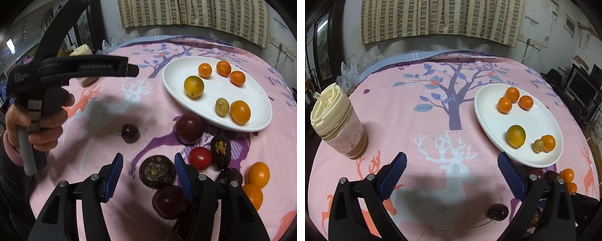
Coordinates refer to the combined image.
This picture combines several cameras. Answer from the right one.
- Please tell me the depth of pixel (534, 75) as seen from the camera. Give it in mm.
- About 516 millimeters.
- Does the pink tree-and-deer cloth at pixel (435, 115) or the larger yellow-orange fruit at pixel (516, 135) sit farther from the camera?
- The pink tree-and-deer cloth.
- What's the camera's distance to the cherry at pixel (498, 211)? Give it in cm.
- About 10.7 centimeters.
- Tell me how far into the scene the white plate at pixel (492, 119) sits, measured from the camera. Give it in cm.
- About 24.0 centimeters.
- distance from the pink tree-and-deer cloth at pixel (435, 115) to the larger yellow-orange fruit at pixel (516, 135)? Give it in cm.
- About 16.6 centimeters.
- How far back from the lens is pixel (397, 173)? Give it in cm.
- About 8.4 centimeters.
